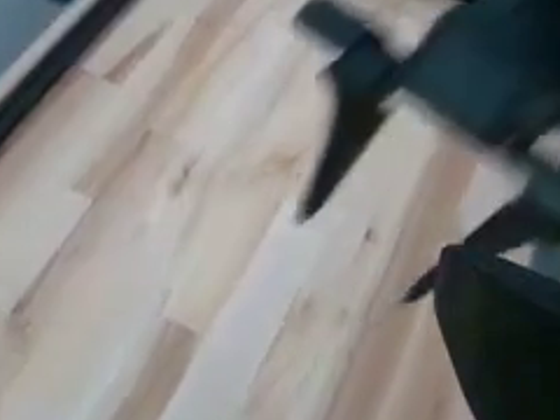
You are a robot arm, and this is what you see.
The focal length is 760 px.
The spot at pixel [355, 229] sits 649 mm from the camera.
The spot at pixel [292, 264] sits 617 mm from the camera.
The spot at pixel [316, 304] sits 604 mm from the camera.
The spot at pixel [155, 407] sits 531 mm from the camera.
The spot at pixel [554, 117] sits 305 mm from the camera.
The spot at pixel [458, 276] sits 109 mm from the camera.
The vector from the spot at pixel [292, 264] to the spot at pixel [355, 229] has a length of 67 mm.
